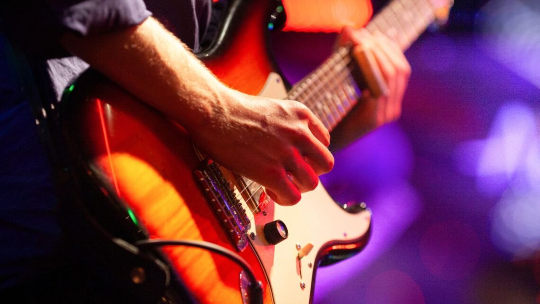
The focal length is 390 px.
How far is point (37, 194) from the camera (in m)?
0.312
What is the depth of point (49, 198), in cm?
31.6
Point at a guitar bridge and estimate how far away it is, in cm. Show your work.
Pixel: (223, 202)
Endpoints: (202, 161), (246, 245)
Size in pixels = √((246 − 202)² + (245 − 161)²) = 95 px
Real size ≈ 7.8 cm
Distance = focal length × real size / size in pixels = 390 × 7.8 / 95 = 32.0 cm
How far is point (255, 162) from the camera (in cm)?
31.9
